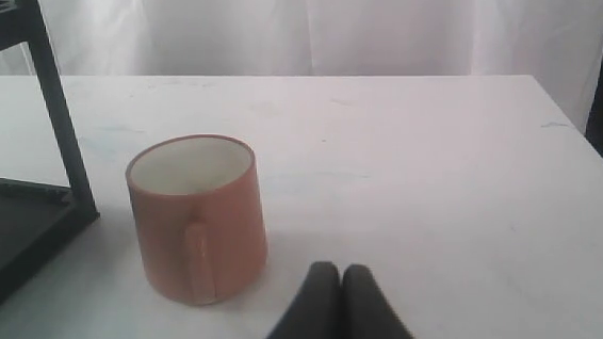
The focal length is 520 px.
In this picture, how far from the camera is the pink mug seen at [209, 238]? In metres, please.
0.320 m

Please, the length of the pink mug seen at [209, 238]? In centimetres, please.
11.8 cm

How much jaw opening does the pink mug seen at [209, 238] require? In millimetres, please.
79 mm

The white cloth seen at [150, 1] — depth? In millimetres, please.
761 mm

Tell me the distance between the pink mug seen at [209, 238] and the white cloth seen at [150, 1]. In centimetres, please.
55.6 cm

